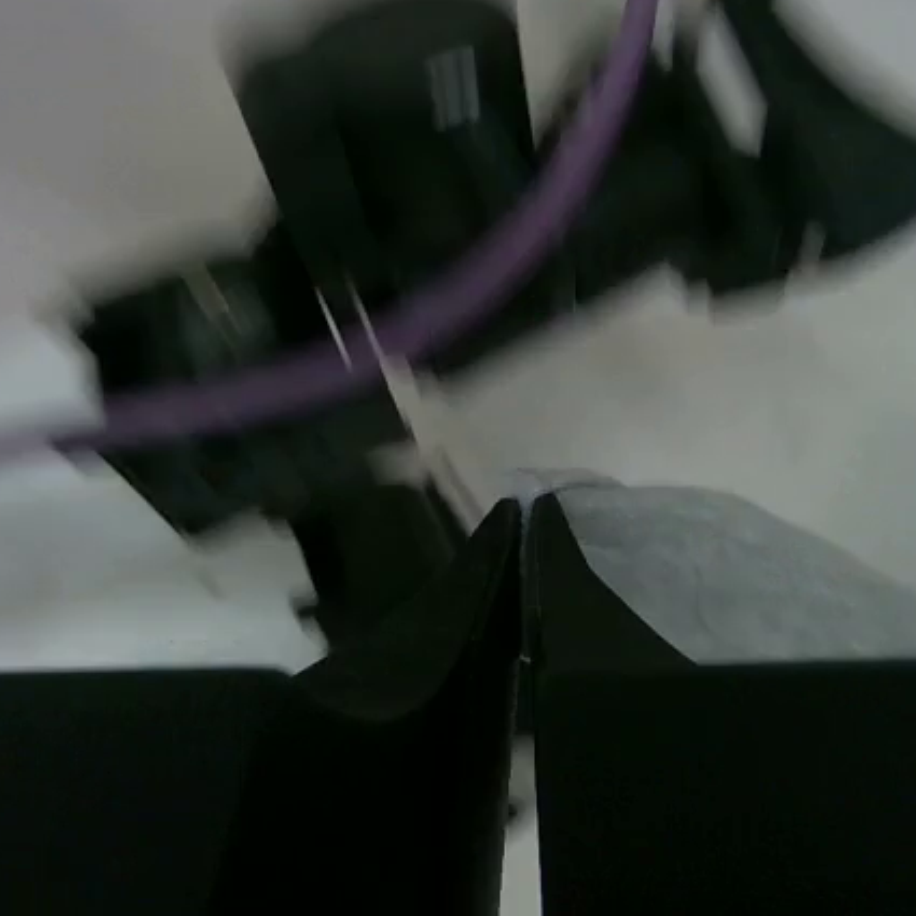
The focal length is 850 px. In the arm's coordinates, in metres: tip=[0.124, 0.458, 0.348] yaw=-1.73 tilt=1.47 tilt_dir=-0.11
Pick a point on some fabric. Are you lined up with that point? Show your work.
Fabric: pixel (789, 608)
Going straight down, the gripper lands at: (805, 791)
Gap right in the picture ≈ 0.009 m
Gap up in the picture ≈ 0.079 m
Picture right, in the arm's axes = (cos(yaw), sin(yaw)) = (cos(-1.73), sin(-1.73)) = (-0.159, -0.987)
Picture up, in the arm's axes = (-sin(yaw), cos(yaw)) = (0.987, -0.159)
Move = gap right · picture right + gap up · picture up = 0.009 · (-0.159, -0.987) + 0.079 · (0.987, -0.159) = (0.077, -0.021) m
Target = tip + move = (0.124, 0.458) + (0.077, -0.021) = (0.201, 0.437) m
Distance to move = √(0.077² + (-0.021)²) = 0.080 m
Lined up (within 0.02 m)? 0.080 ≥ 0.02, so no
